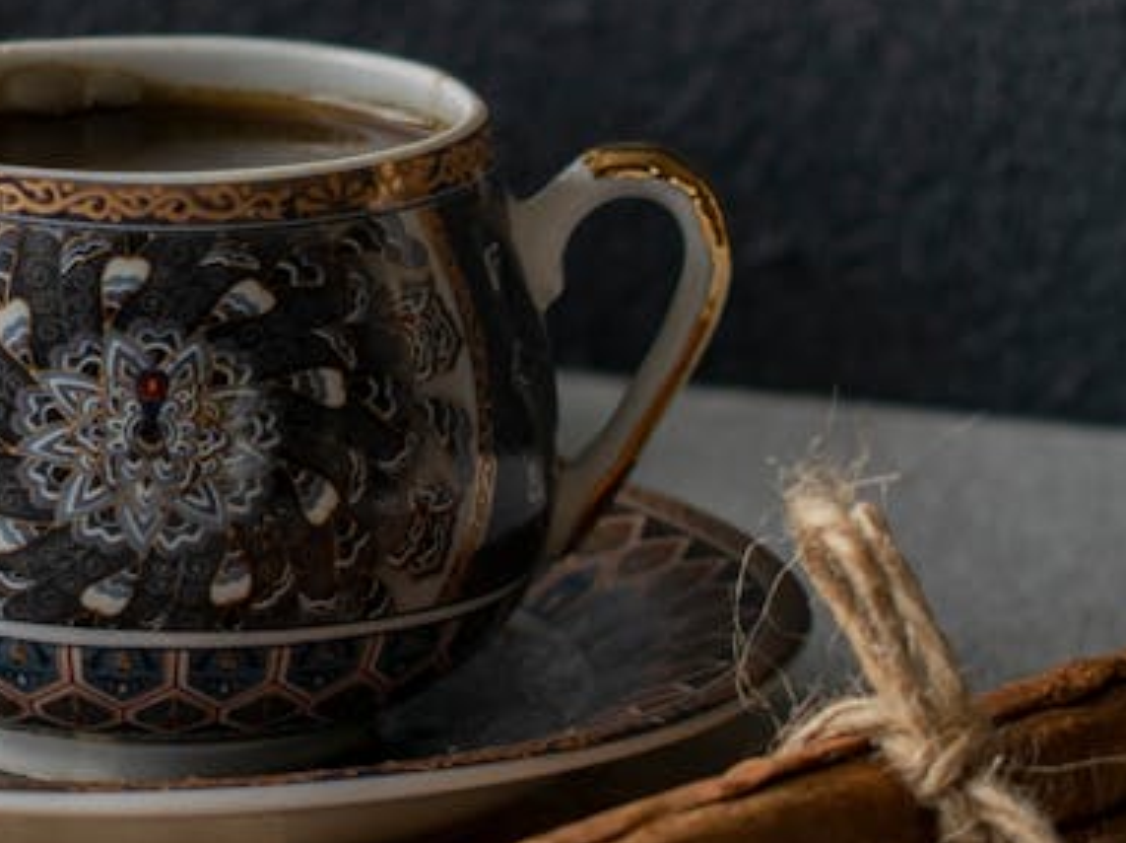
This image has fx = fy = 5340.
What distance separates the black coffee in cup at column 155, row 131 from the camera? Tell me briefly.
The depth is 52.8cm.
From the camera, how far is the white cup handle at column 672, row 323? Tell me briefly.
About 51.6cm.
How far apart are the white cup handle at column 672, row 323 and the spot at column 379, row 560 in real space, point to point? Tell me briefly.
Around 5.0cm, point to point.
